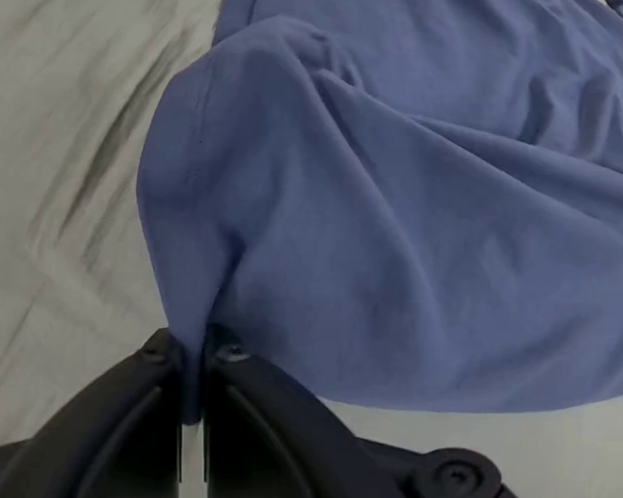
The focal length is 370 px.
what's the real distance the spot at (417, 397) to the spot at (2, 254)
Round it. Answer in a sentence.
Between the spot at (417, 397) and the spot at (2, 254), the distance is 17cm.
Next: the spot at (2, 254) or the spot at (507, 294), which is closer to the camera? Answer in a sentence.
When the spot at (2, 254) and the spot at (507, 294) are compared by distance to the camera, the closer is the spot at (2, 254).
For the log: distance between the spot at (104, 458) and the spot at (354, 89)? Round it. Answer in a sentence.
A string stretched from the spot at (104, 458) to the spot at (354, 89) would measure 15cm.
how far behind the spot at (104, 458), depth-wise, is the spot at (358, 45)? Round it. Answer in a sentence.
The front-to-back separation from the spot at (104, 458) back to the spot at (358, 45) is 11cm.
